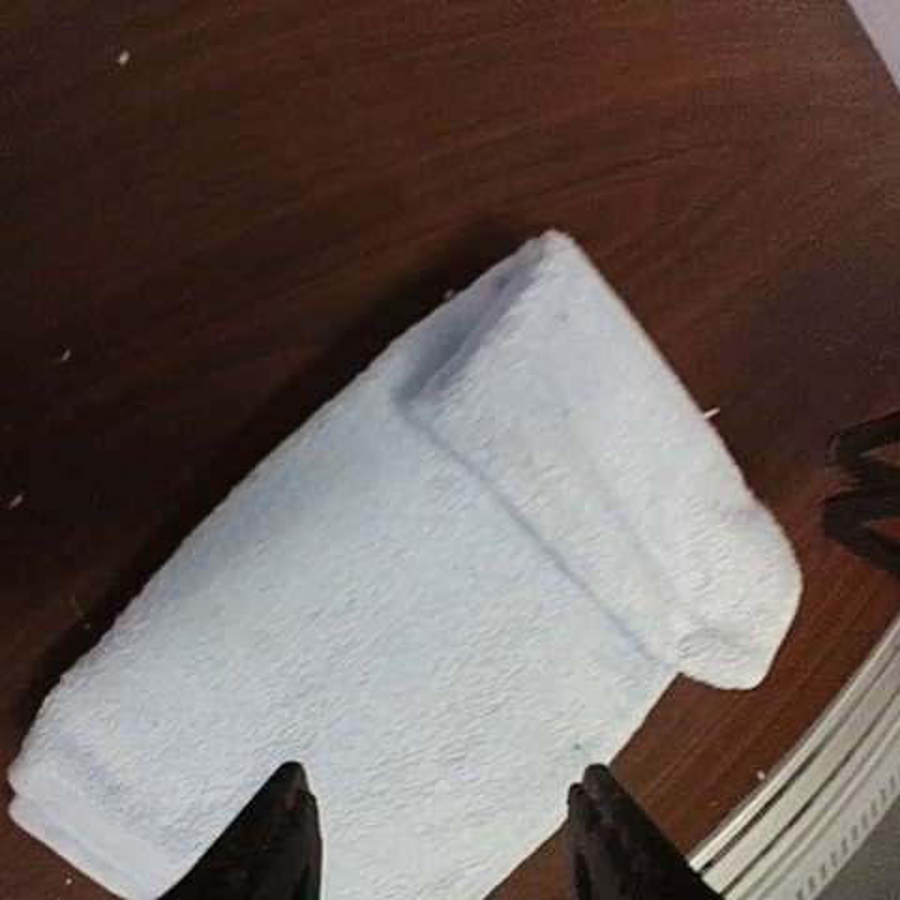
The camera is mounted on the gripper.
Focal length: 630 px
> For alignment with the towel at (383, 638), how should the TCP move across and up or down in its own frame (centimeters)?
Left 1.8 centimeters / down 4.1 centimeters.
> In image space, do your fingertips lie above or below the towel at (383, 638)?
Below.
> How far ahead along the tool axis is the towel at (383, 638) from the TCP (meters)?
0.090 meters.
